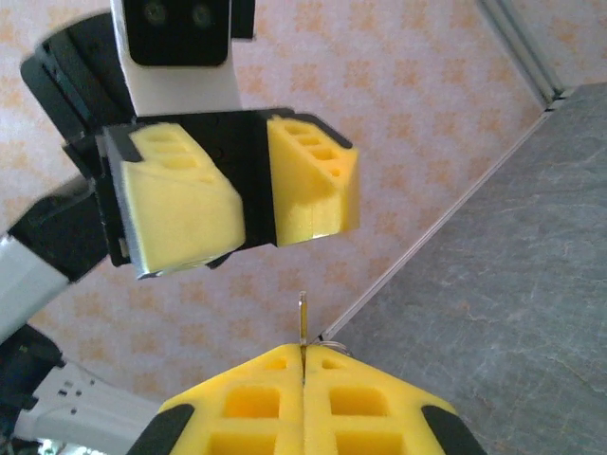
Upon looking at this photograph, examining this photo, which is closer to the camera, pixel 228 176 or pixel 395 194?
pixel 228 176

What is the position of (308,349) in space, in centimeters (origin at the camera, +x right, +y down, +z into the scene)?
(0.0, 2.9, 8.7)

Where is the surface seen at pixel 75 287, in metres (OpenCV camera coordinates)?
(-0.418, 0.114, 0.662)

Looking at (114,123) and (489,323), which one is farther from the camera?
(489,323)

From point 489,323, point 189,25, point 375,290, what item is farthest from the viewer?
point 375,290

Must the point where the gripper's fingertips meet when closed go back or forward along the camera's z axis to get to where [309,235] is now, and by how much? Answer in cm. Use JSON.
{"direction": "forward", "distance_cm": 4.7}

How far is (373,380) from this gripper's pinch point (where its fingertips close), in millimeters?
25

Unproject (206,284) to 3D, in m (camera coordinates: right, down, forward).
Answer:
(-0.193, 0.115, 0.706)

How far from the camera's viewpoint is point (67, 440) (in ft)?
1.21

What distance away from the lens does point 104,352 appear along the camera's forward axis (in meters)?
0.70

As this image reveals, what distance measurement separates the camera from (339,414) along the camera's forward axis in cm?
7.2

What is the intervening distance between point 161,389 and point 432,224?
0.65 metres

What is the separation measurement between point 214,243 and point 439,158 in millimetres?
695

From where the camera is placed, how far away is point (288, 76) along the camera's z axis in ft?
2.09

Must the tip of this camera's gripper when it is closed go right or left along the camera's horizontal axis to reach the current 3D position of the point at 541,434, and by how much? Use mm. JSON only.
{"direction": "right", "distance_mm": 209}

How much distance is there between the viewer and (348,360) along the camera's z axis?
0.08 m

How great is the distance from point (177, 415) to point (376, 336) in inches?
21.88

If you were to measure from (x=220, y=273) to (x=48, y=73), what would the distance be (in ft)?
1.73

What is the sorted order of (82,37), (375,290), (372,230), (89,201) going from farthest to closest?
(372,230)
(375,290)
(89,201)
(82,37)

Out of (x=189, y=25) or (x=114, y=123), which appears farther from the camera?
(x=114, y=123)

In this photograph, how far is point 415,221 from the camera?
2.462ft

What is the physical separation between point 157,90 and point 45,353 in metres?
0.36

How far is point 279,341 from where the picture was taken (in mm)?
766

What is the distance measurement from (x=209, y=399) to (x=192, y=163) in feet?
0.24

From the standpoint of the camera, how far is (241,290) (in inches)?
28.45

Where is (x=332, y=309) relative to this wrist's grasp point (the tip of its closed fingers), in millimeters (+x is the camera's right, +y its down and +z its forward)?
(51, 141, 674)

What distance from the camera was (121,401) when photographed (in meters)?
0.40
